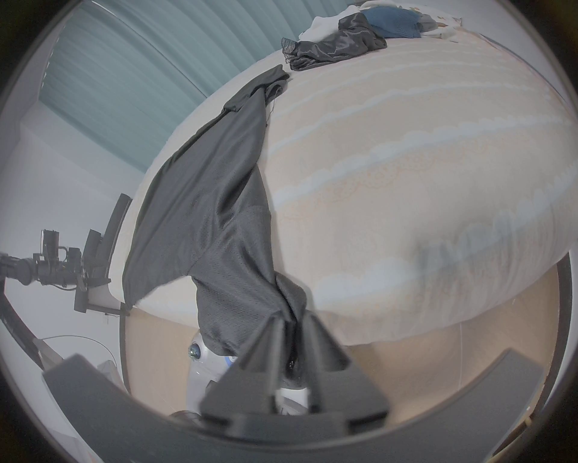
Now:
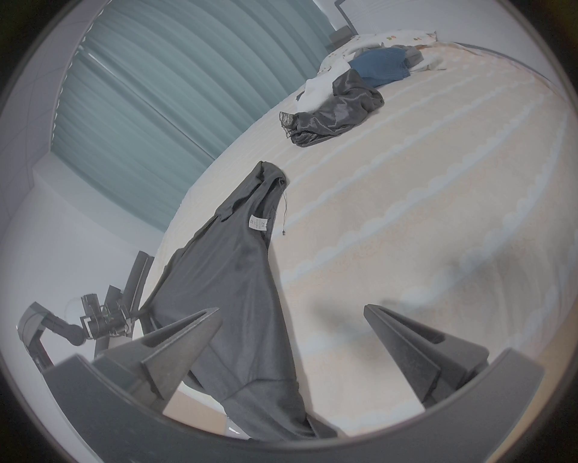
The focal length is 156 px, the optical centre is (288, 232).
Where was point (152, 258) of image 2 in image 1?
[131, 199]
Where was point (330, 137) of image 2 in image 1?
[328, 62]
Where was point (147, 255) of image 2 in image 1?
[128, 198]
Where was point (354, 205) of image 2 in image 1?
[337, 97]
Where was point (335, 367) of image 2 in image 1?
[298, 218]
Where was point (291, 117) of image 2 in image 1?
[293, 43]
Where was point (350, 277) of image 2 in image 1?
[324, 139]
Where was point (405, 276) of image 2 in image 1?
[379, 134]
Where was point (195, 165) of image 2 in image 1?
[188, 104]
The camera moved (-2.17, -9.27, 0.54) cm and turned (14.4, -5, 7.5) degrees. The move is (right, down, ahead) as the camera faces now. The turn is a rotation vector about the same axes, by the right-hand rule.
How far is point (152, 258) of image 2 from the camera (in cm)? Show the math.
In image 1: (131, 199)
Lens distortion: too large to triangulate
Depth by eye ≈ 185.4 cm
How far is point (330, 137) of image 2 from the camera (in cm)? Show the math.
In image 1: (328, 62)
Lens distortion: too large to triangulate
Depth by eye ≈ 26.3 cm
